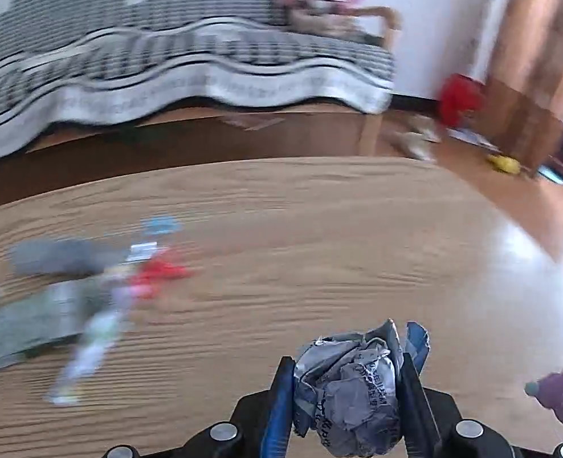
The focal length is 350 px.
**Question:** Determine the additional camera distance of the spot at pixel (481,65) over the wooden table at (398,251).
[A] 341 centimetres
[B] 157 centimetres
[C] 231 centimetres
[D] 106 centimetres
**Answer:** B

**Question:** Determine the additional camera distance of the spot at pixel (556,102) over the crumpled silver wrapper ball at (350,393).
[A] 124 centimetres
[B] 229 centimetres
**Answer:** A

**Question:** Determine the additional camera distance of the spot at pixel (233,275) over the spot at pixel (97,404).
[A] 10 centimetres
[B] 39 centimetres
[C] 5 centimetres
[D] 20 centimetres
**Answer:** A

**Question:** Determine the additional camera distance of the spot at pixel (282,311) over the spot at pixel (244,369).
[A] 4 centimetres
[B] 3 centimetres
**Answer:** A

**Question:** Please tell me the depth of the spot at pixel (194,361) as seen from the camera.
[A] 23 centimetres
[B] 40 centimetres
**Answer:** A

